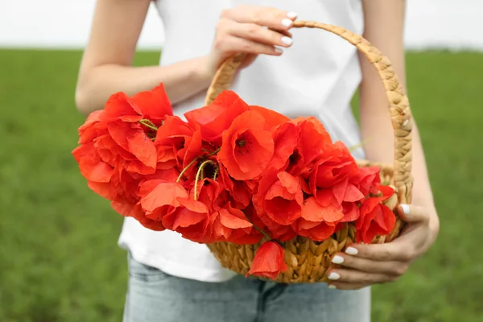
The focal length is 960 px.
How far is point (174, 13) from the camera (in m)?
1.364
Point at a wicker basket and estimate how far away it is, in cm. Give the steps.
Position in the image: (398, 175)
Opposite edges: (282, 282), (381, 55)
Apparent size = sqrt((381 - 282)**2 + (282 - 55)**2) = 248 px
Real size ~ 31.2 cm
Distance from the camera = focal length * real size / apparent size = 960 * 31.2 / 248 = 120.8 cm
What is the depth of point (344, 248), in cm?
120.0
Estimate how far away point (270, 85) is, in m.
1.368
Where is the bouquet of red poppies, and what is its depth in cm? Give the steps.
Position in the image: (229, 174)
Opposite edges: (80, 142), (394, 215)
Apparent size = sqrt((394 - 80)**2 + (215 - 142)**2) = 322 px
Real size ~ 37.5 cm
Distance from the camera = focal length * real size / apparent size = 960 * 37.5 / 322 = 111.8 cm
